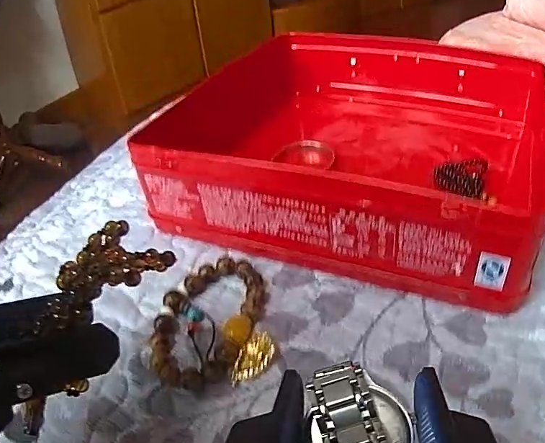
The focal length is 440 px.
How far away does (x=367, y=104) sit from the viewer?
40.5 centimetres

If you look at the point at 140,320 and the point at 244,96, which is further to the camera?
the point at 244,96

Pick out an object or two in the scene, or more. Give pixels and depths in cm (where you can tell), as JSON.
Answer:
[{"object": "open red tin", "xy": [330, 231], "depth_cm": 22.2}, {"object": "brown bead bracelet", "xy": [208, 325]}]

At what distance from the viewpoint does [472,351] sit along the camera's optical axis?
0.622 ft

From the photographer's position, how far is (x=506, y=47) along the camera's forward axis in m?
0.671

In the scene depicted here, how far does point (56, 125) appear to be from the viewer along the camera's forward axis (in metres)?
1.538

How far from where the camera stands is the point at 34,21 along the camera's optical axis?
5.002ft

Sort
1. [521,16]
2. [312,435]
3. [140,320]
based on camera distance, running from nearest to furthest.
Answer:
[312,435]
[140,320]
[521,16]

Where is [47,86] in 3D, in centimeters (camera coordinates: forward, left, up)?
(169.7, 100.2, 59.9)

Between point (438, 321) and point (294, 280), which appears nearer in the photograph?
point (438, 321)

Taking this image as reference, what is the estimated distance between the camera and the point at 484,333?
19.7 cm

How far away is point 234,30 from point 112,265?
174.7 cm

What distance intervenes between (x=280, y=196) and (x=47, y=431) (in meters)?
0.175

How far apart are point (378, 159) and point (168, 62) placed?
146.7 centimetres

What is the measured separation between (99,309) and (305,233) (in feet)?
0.439

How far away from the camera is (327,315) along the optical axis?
8.79 inches

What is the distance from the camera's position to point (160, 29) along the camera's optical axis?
1.498m

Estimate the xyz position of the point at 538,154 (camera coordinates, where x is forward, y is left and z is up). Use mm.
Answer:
(260, -177, 50)
